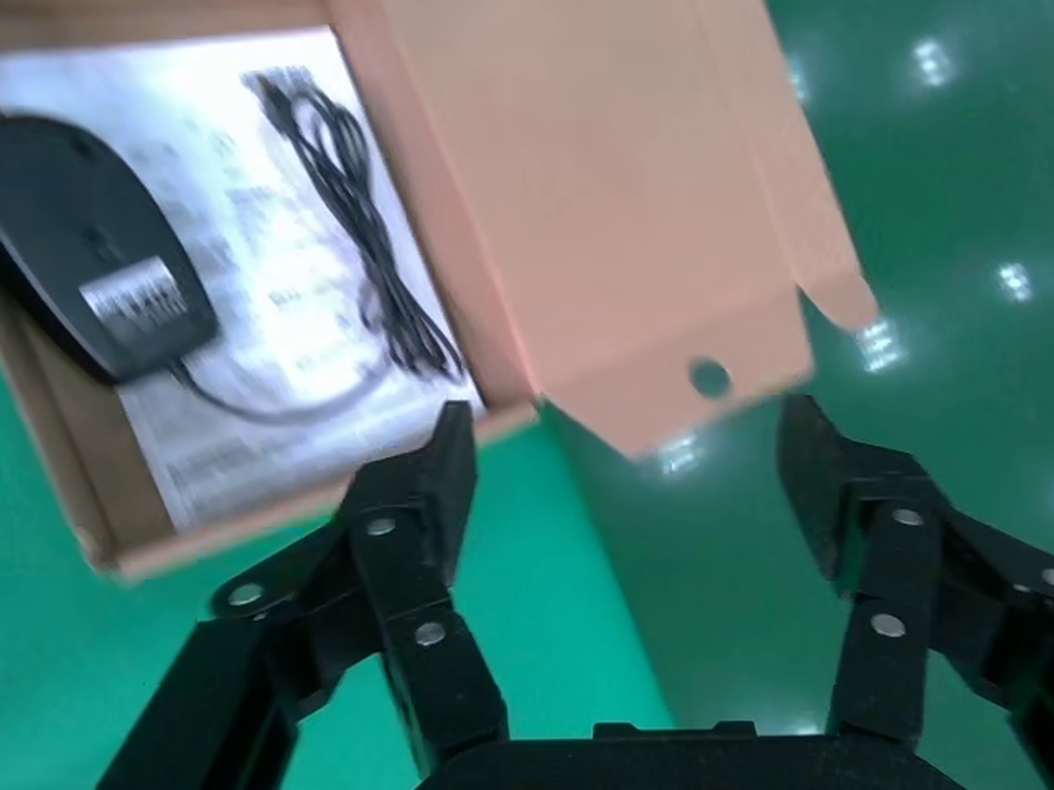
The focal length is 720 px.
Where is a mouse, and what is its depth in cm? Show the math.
Location: (79, 249)
Edges: (13, 295), (149, 191)
Size in the image = √((149 - 13)² + (295 - 191)²) = 171 px
Real size ≈ 6.1 cm
Distance from the camera = focal length · real size / size in the image = 720 · 6.1 / 171 = 25.7 cm
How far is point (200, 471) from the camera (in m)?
0.300
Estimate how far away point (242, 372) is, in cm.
31.3
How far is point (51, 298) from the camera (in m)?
0.256
